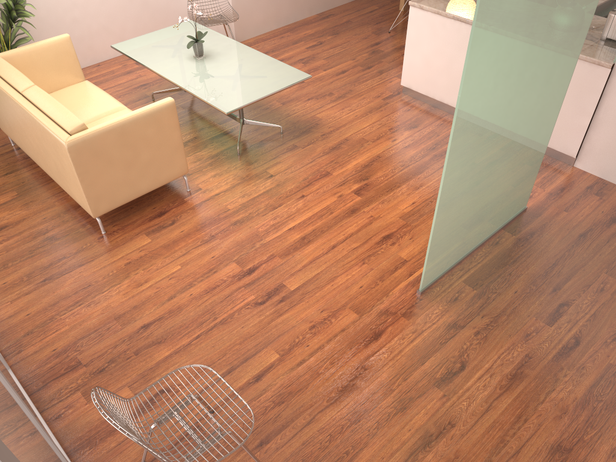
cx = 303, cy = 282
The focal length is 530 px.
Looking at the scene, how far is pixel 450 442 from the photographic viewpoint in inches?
111

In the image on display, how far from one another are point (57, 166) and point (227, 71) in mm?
1718

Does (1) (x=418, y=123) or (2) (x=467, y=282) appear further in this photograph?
(1) (x=418, y=123)

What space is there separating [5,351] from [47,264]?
30.5 inches

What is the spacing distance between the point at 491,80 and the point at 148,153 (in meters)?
2.46

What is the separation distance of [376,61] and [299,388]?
4.46 meters

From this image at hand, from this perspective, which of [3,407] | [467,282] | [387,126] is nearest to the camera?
[3,407]

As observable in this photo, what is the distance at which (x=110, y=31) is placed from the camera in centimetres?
612

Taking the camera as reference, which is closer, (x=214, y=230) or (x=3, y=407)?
(x=3, y=407)

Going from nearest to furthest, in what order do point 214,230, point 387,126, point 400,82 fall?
point 214,230 < point 387,126 < point 400,82

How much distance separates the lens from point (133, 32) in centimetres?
631

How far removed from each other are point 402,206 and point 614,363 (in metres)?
1.86

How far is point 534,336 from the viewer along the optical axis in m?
3.31

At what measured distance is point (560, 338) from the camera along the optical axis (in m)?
3.29

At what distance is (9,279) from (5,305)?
26cm

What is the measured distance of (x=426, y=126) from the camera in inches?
200

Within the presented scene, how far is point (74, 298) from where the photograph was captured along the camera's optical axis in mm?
3605

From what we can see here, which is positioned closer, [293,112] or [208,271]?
[208,271]

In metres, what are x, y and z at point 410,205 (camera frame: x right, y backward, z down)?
(0.85, -4.25, -0.62)

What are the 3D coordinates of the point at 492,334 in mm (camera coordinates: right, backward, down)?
(1179, -3327, 323)

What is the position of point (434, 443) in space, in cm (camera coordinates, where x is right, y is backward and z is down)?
(69, -282, 86)

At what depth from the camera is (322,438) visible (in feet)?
9.37

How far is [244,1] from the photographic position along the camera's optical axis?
630 centimetres
